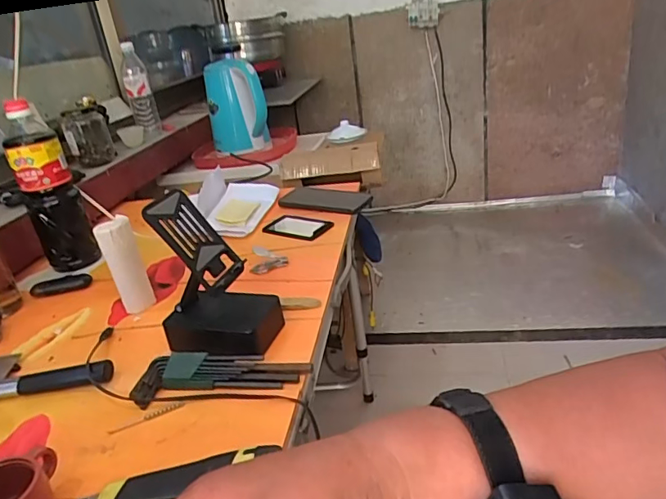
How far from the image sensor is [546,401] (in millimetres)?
281

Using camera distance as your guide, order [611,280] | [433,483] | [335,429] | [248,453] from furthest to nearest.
[611,280] > [335,429] > [248,453] > [433,483]

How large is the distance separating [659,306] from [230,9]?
186.3 centimetres

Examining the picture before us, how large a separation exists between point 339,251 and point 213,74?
2.620 ft

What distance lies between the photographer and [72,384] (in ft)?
1.768

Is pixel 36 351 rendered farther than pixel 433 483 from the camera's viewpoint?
Yes

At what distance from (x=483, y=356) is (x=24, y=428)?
1085 mm

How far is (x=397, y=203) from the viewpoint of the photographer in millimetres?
2236

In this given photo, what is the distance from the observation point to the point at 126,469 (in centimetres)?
44.1

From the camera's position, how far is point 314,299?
63.9 cm

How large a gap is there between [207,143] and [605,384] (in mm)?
1295

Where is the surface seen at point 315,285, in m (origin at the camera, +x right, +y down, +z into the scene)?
(-0.024, 0.048, 0.684)

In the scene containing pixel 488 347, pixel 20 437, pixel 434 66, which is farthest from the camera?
pixel 434 66

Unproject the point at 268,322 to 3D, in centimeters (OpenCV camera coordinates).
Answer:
(-7.6, 8.7, 60.5)

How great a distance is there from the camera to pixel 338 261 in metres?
0.755

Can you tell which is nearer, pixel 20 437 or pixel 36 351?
pixel 20 437

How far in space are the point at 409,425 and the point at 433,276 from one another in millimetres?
1486

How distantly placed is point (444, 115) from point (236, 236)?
49.52 inches

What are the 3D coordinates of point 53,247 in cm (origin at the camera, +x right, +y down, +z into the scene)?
(-43.9, -0.3, 80.2)

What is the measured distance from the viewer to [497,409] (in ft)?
0.912

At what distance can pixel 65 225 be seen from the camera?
2.629 feet

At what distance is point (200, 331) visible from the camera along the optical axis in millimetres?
593
